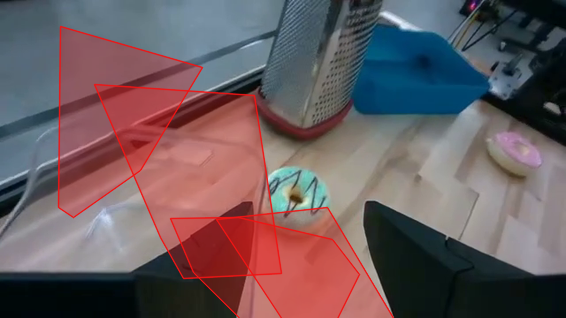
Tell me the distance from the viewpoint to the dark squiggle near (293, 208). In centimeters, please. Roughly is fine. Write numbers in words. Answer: Thirty centimetres.
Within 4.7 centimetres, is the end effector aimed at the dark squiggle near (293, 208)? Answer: No.
